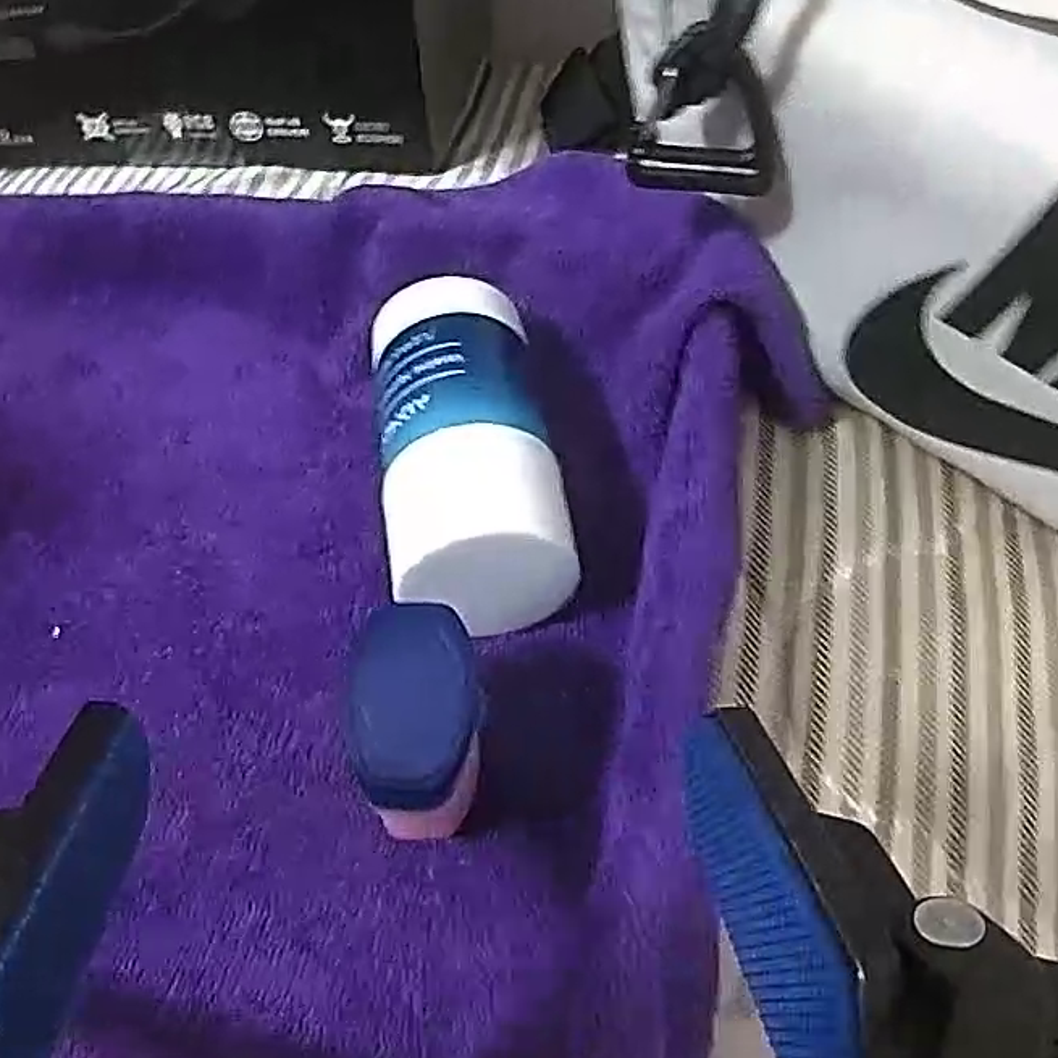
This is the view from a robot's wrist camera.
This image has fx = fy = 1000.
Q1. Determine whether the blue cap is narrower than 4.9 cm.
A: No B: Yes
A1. B

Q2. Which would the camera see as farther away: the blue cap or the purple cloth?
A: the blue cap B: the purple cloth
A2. B

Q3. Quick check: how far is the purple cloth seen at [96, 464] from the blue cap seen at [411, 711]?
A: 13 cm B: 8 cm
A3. A

